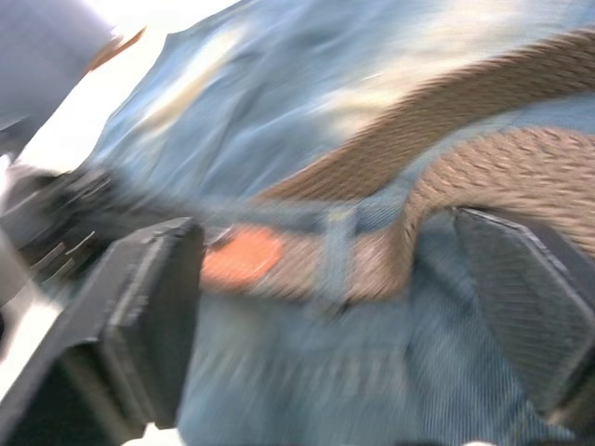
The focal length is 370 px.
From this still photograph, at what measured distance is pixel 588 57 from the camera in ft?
0.43

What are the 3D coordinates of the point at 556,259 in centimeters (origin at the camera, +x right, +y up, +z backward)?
(4.7, -0.8, -6.5)

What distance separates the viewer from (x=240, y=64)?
1.085 feet

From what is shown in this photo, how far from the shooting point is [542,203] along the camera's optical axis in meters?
0.09

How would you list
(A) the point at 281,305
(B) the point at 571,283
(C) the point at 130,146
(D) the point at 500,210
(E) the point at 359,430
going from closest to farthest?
(B) the point at 571,283 < (D) the point at 500,210 < (E) the point at 359,430 < (A) the point at 281,305 < (C) the point at 130,146

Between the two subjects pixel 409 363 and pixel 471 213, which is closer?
pixel 471 213

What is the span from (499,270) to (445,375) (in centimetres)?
4.7

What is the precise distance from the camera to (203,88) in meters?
0.35

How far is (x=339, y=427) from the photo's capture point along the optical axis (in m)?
0.12

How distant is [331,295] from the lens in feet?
0.47

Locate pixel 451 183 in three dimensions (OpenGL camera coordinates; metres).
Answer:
(0.044, 0.010, -0.102)

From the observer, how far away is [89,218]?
0.558 ft

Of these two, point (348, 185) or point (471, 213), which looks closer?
point (471, 213)

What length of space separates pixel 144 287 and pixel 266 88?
240 millimetres

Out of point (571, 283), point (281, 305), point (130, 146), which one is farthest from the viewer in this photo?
point (130, 146)

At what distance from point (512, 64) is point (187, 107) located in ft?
0.92

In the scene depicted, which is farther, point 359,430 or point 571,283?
point 359,430

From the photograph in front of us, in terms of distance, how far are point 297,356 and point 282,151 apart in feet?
0.41

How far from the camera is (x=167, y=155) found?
1.003 feet

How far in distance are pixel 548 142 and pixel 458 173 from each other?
0.02 m

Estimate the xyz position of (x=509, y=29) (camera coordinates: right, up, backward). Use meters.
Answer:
(0.108, 0.096, -0.182)

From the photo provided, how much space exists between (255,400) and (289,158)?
13.0 cm

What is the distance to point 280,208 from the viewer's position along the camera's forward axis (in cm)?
17.4
